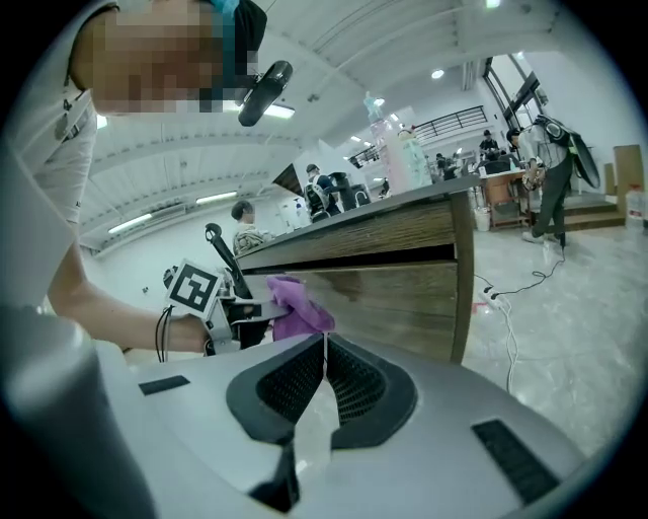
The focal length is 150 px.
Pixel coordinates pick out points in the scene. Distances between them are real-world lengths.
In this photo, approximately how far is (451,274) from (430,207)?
0.267ft

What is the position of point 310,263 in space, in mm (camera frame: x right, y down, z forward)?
(-29, 11, 315)

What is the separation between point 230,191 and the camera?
12.479ft

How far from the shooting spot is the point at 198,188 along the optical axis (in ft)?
9.759

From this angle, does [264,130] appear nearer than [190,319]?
No

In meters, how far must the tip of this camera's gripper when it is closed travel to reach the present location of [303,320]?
0.148

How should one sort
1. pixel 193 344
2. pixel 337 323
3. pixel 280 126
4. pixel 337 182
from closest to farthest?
pixel 193 344 < pixel 337 323 < pixel 337 182 < pixel 280 126

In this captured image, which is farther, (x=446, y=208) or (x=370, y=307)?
(x=370, y=307)

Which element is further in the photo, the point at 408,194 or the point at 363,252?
the point at 363,252

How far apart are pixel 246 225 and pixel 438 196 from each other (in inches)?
63.93

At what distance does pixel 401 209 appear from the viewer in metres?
0.160

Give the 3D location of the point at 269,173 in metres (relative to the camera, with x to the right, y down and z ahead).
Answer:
(-1.686, -2.589, 4.232)

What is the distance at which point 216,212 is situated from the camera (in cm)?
423.1

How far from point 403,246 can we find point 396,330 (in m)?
0.152

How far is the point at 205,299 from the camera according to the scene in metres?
0.164

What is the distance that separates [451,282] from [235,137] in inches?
136.45

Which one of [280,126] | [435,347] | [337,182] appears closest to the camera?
[435,347]

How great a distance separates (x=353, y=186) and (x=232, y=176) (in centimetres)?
326.6

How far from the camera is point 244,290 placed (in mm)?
1368

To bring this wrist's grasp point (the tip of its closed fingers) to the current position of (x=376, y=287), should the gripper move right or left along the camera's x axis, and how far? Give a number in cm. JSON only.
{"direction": "right", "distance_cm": 8.7}

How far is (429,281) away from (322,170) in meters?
3.560

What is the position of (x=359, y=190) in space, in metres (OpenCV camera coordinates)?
(0.745, -1.423, 3.021)

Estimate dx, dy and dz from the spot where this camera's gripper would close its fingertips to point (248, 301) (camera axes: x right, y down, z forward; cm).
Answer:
(-10.7, 1.3, 10.6)

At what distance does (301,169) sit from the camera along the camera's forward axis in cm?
362.5

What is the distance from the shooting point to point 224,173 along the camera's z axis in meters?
3.221

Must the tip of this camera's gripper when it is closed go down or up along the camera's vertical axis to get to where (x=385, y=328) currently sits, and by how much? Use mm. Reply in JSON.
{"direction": "down", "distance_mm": 74}

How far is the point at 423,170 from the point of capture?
0.381m
